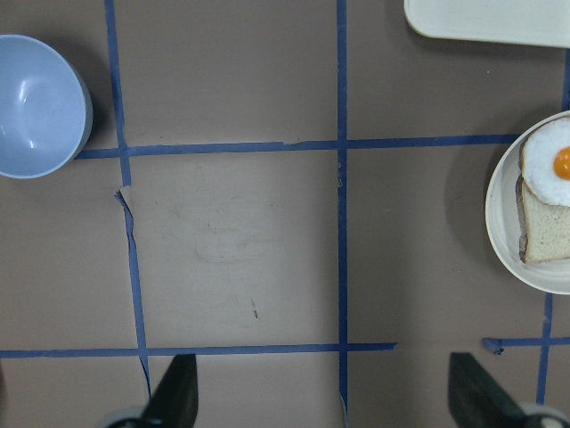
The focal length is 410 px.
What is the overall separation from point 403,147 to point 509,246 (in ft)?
0.53

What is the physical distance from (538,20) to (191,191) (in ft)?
1.34

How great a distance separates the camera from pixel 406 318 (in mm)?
489

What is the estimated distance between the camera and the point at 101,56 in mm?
442

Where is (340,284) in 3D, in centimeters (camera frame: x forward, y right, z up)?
(48.3, 6.2, -8.1)

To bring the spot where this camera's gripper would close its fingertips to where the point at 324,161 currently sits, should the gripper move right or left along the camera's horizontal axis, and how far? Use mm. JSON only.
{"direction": "right", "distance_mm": 29}

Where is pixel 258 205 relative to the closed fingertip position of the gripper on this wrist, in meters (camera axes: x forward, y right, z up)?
(0.307, -0.045, 0.069)

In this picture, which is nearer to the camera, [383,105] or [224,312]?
[383,105]

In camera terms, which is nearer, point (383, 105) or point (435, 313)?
point (383, 105)

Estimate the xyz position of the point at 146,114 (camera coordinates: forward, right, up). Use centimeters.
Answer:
(45.2, -15.4, 11.0)

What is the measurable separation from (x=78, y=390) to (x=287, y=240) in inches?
12.67

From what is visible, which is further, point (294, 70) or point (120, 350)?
point (120, 350)

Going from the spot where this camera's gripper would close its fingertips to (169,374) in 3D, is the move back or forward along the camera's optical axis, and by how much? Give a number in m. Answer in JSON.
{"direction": "back", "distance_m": 0.031}

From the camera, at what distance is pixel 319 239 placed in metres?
0.47

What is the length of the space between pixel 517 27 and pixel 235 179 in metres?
0.34

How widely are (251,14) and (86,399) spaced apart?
493mm

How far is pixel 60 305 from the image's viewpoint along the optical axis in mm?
491

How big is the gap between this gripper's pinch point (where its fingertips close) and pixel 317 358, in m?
0.36

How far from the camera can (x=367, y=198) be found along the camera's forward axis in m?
0.47

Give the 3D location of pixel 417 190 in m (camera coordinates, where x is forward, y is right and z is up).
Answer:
(0.462, 0.145, 0.028)

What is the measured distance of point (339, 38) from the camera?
1.430 feet

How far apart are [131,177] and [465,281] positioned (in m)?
0.40

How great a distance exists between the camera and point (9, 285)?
19.17 inches

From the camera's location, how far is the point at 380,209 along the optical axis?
467mm

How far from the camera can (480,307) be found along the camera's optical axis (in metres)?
0.48
